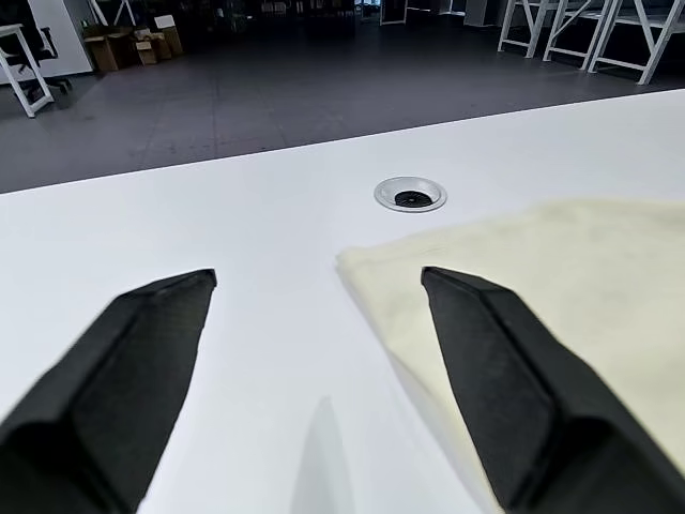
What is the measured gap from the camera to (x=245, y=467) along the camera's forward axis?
136mm

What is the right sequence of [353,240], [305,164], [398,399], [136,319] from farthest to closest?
[305,164] > [353,240] > [398,399] > [136,319]

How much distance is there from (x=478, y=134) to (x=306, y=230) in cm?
27.5

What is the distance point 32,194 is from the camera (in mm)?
333

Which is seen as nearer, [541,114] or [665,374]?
[665,374]

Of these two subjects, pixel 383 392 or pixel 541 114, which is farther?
pixel 541 114

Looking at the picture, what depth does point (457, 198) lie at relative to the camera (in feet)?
0.973

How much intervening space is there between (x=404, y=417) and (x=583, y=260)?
6.81 inches

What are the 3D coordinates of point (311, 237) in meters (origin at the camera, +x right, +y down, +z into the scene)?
(-0.025, -0.028, 0.260)

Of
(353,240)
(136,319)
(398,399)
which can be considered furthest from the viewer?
(353,240)

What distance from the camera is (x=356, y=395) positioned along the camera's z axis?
0.518 feet

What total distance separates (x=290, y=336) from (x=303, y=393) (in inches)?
1.44

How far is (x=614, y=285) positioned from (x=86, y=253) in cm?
37.9

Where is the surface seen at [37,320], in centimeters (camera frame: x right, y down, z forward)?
(-19.4, 3.1, 20.5)

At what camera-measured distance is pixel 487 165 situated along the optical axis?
1.121ft

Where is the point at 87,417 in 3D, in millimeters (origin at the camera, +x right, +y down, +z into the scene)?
(-39, 22, 50)

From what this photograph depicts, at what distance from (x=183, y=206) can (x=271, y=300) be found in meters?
0.160

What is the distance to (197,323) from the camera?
9.0 centimetres

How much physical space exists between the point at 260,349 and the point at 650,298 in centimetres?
23.4

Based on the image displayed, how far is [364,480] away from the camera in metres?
0.131

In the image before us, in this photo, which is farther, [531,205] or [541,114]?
[541,114]

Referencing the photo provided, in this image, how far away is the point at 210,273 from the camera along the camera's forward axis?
0.324 feet

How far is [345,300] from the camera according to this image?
0.205m
